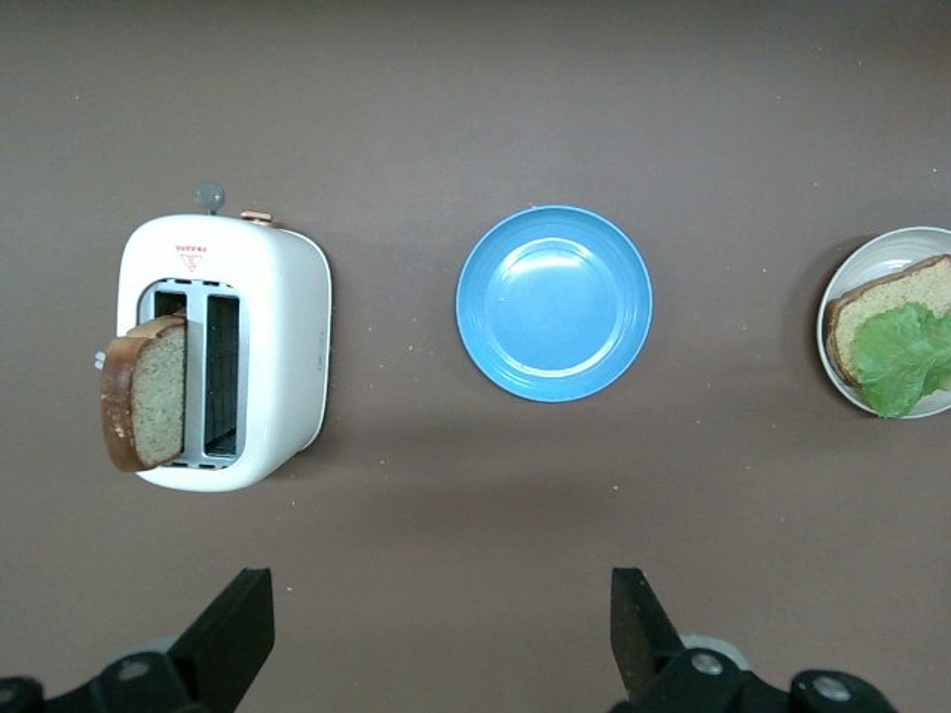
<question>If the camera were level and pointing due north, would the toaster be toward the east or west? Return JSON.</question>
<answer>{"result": "west"}</answer>
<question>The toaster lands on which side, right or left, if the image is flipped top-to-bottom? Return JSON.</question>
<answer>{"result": "left"}</answer>
